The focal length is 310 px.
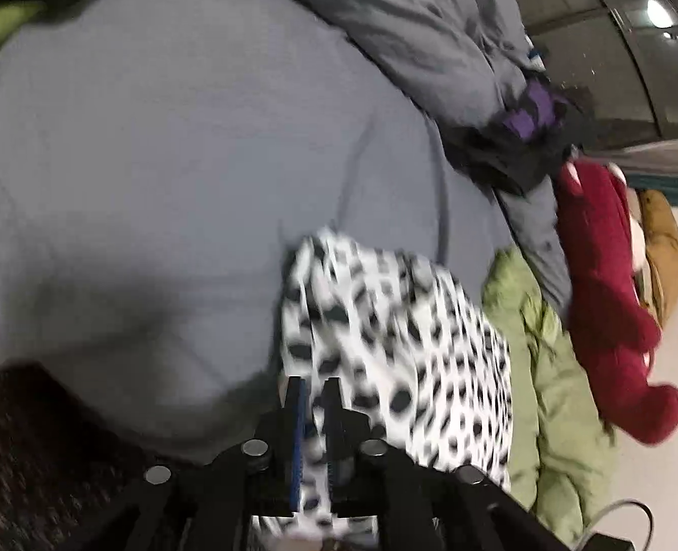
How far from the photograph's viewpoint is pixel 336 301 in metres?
0.162

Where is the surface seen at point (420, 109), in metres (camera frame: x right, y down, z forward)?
(0.107, -0.213, 0.349)

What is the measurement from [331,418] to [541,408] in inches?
17.19

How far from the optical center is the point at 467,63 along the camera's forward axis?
0.296m

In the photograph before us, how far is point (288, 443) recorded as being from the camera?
79 mm

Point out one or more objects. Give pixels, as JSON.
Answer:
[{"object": "spotted cloth", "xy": [392, 344]}, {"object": "bed", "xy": [114, 172]}]

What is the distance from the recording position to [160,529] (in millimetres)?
40

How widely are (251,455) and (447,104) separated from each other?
1.344 feet

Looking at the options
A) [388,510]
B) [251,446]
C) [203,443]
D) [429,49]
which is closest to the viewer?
[388,510]

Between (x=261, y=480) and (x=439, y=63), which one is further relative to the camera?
(x=439, y=63)

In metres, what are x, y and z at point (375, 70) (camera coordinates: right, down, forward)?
(0.046, -0.240, 0.305)

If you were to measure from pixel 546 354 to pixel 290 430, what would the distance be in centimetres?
45.9

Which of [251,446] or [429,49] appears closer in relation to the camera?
[251,446]

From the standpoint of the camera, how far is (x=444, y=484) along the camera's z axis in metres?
0.064

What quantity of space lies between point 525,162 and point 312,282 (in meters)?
0.376

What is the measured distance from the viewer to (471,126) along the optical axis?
1.172 ft

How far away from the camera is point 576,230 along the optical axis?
1.526 feet

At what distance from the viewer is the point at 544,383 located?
37.3cm
